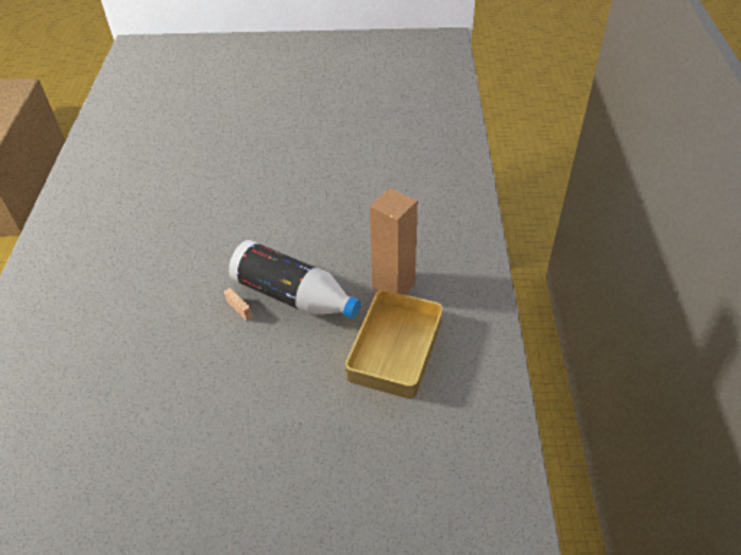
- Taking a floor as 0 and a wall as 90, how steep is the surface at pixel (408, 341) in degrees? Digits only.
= 0
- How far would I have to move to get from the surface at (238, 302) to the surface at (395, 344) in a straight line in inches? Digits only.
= 9.6
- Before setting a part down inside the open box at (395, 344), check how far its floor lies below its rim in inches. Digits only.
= 1.2
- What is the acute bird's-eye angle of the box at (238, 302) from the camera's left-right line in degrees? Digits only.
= 48
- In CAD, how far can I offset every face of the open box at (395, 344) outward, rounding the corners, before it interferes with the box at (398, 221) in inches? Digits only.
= 0.3
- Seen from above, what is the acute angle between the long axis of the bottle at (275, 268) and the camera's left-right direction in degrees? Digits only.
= 30
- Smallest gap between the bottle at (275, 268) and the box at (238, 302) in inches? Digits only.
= 0.6
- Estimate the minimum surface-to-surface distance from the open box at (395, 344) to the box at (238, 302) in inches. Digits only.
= 6.8
